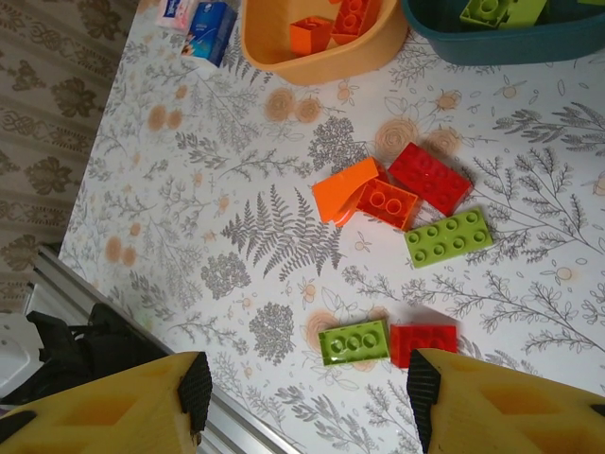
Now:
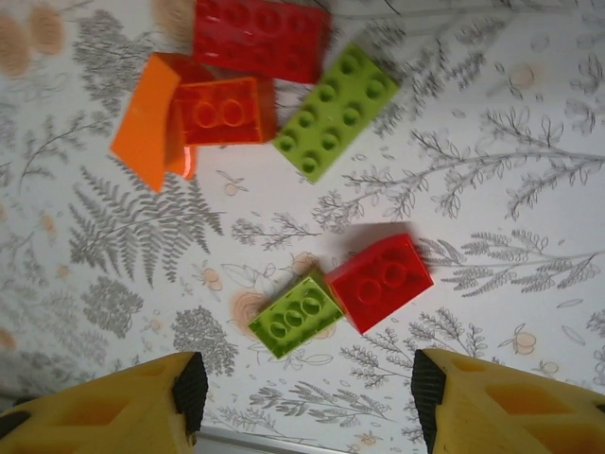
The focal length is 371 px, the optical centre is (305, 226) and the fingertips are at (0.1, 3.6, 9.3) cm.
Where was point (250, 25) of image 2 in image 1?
[430, 171]
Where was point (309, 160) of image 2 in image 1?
[421, 253]
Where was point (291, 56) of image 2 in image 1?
[443, 196]
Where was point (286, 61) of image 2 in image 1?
[439, 198]
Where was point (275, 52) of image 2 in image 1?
[435, 190]
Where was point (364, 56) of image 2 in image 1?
[482, 217]
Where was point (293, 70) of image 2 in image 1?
[440, 204]
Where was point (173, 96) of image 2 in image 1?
[367, 181]
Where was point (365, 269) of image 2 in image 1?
[418, 333]
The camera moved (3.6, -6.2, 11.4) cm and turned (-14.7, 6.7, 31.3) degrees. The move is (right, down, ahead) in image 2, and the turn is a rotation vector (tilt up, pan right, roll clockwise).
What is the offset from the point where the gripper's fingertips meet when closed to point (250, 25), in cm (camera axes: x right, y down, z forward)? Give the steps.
In image 1: (430, 171)
Lens distortion: small
With the camera's turn undone = (430, 171) rotated by (14.7, -6.7, -31.3) degrees = (319, 24)
Shift in x = 319 - 250 = 69 px
Pixels from centre = 319 - 305 = 14 px
Depth = (focal length * move right - pixels from centre * move ahead) / shift = (371 * 3.6 - 14 * 11.4) / 69 = (1335.6 - 159.6) / 69 = 1176 / 69 = 17.0 cm
Right of the camera = (x - centre x) * depth / focal length = (250 - 305) * 17.0 / 371 = -2.5 cm
Down from the camera = (y - centre y) * depth / focal length = (25 - 226) * 17.0 / 371 = -9.2 cm
Offset = (right, down, depth) - fingertips = (-2.5, -9.2, 17.0) - (0.1, 3.6, 9.3) = (-2.6, -12.8, 7.7) cm
Between the fingers? no
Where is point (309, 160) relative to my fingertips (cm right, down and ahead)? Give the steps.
In image 1: (421, 253)
Lens distortion: small
With the camera's turn undone = (421, 253) rotated by (14.7, -6.7, -31.3) degrees = (351, 109)
Shift in y = 109 - 160 = -51 px
Pixels from centre = 109 - 226 = -117 px
Depth = (focal length * move down - pixels from centre * move ahead) / shift = (371 * (-6.2) - (-117) * 11.4) / (-51) = (-2300.2 - (-1333.8)) / (-51) = -966.4 / (-51) = 18.9 cm
Right of the camera = (x - centre x) * depth / focal length = (309 - 305) * 18.9 / 371 = 0.2 cm
Down from the camera = (y - centre y) * depth / focal length = (160 - 226) * 18.9 / 371 = -3.4 cm
Offset = (right, down, depth) - fingertips = (0.2, -3.4, 18.9) - (0.1, 3.6, 9.3) = (0.1, -7.0, 9.6) cm
Between the fingers? no
